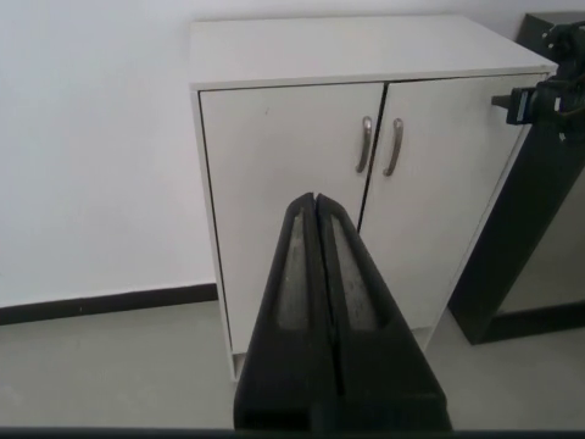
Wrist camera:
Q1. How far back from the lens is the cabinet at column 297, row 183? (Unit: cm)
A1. I'd say 68.6 cm.

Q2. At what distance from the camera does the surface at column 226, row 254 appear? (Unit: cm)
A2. Roughly 74.9 cm.

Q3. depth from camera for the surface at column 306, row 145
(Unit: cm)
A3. About 64.0 cm from the camera.

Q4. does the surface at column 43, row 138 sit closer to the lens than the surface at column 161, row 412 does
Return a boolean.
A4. true

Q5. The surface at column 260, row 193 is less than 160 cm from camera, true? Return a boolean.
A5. true

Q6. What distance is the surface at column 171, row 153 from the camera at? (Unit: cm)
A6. About 95.9 cm from the camera.

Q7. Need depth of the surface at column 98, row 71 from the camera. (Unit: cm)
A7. About 81.4 cm.

